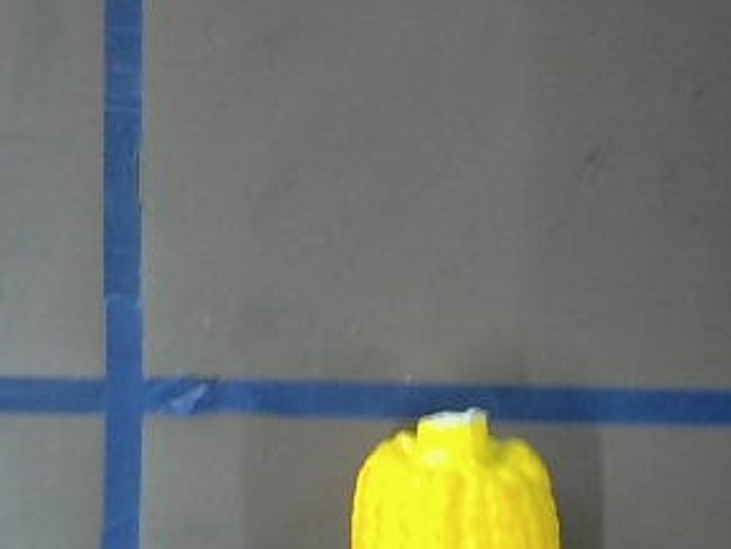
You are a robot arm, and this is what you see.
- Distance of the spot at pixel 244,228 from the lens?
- Estimated at 0.310 meters.
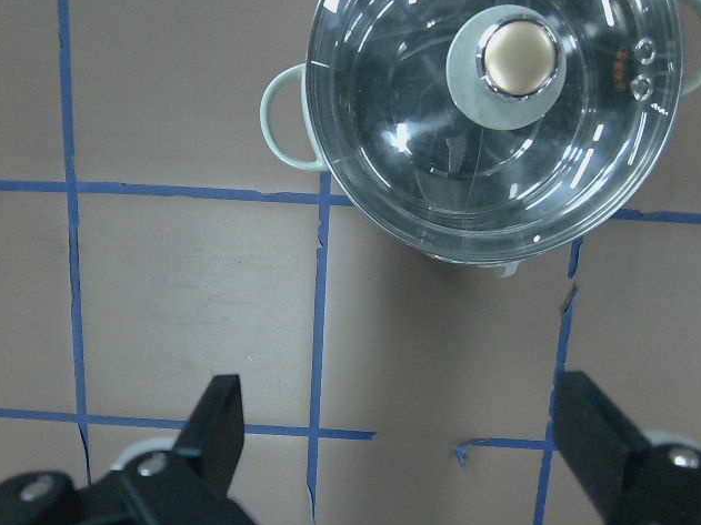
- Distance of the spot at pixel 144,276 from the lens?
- Estimated at 0.509 meters.
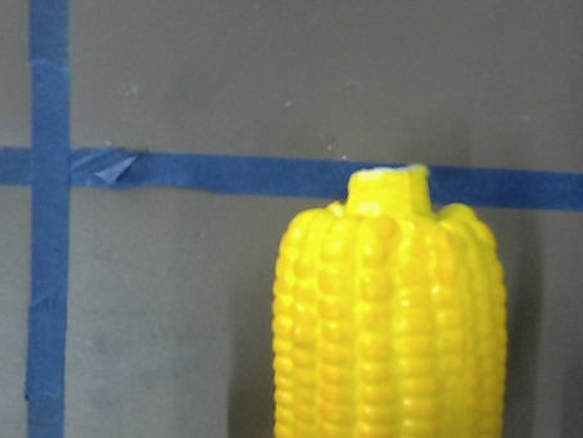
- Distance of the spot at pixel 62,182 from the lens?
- Estimated at 0.159 meters.
